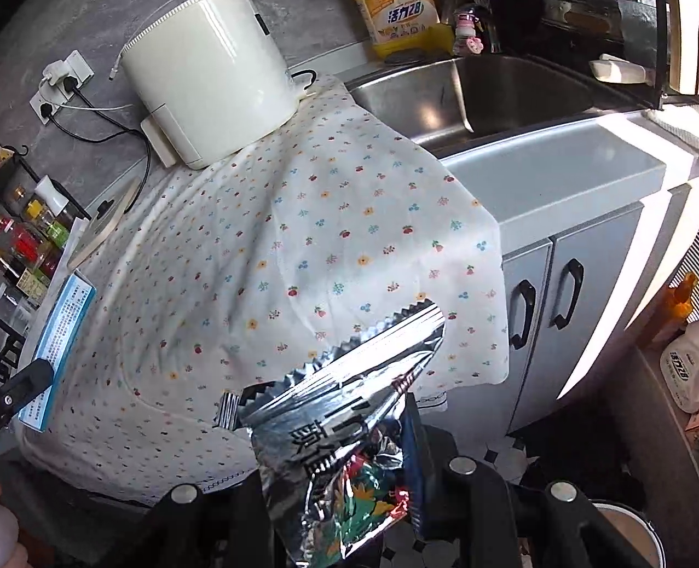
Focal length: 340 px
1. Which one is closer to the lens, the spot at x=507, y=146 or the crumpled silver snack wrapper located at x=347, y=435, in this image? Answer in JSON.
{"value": "crumpled silver snack wrapper located at x=347, y=435"}
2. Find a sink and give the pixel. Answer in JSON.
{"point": [479, 90]}
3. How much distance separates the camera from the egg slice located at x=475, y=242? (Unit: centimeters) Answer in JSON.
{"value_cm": null}
